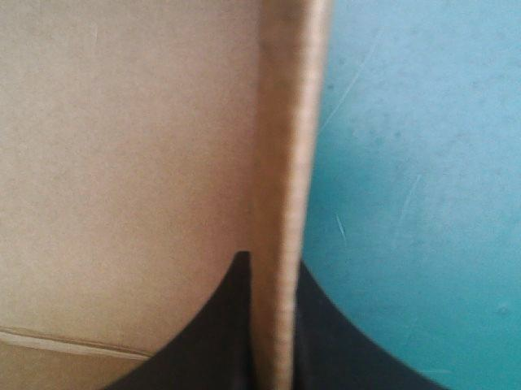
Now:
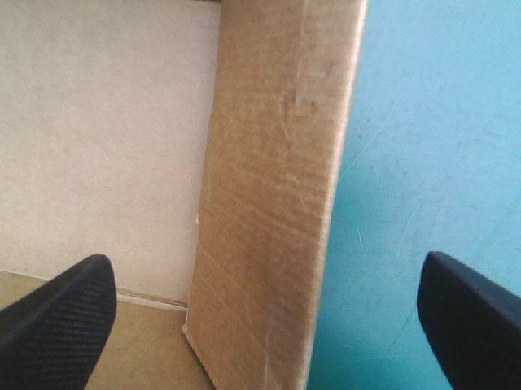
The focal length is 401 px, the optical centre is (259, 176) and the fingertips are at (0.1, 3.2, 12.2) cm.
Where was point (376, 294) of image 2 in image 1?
[367, 299]
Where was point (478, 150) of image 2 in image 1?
[502, 91]
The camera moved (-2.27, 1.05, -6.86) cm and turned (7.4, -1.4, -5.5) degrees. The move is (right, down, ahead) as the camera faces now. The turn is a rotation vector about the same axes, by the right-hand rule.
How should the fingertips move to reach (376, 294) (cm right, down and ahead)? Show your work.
In image 1: (367, 299)
Lens distortion: small
Corrected for the turn = (367, 299) rotated by (-7.4, 1.4, 5.5) degrees = (368, 370)
Disparity in y = 370 - 294 = 76 px
Pixels from centre = 370 - 176 = 194 px
Depth = (focal length * move down - pixels from centre * move ahead) / disparity = (401 * 1.05 - 194 * (-6.86)) / 76 = (421.05 - (-1330.84)) / 76 = 1751.89 / 76 = 23.1 cm
Right of the camera = (x - centre x) * depth / focal length = (376 - 259) * 23.1 / 401 = 6.7 cm
Down from the camera = (y - centre y) * depth / focal length = (294 - 176) * 23.1 / 401 = 6.8 cm
From the fingertips = (right, down, depth) - fingertips = (6.7, 6.8, 23.1) - (0.1, 3.2, 12.2) = (6.6, 3.6, 10.9) cm
Would closing now pinch that exact spot? no
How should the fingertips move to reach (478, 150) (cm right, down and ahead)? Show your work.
In image 1: (502, 91)
Lens distortion: small
Corrected for the turn = (502, 91) rotated by (-7.4, 1.4, 5.5) degrees = (516, 167)
Disparity in x = 516 - 478 = 38 px
Pixels from centre = 516 - 259 = 257 px
Depth = (focal length * move right - pixels from centre * move ahead) / disparity = (401 * (-2.27) - 257 * (-6.86)) / 38 = (-910.27 - (-1763.02)) / 38 = 852.75 / 38 = 22.4 cm
Right of the camera = (x - centre x) * depth / focal length = (478 - 259) * 22.4 / 401 = 12.2 cm
Down from the camera = (y - centre y) * depth / focal length = (150 - 176) * 22.4 / 401 = -1.5 cm
From the fingertips = (right, down, depth) - fingertips = (12.2, -1.5, 22.4) - (0.1, 3.2, 12.2) = (12.1, -4.7, 10.2) cm
Would closing now pinch that exact spot? no
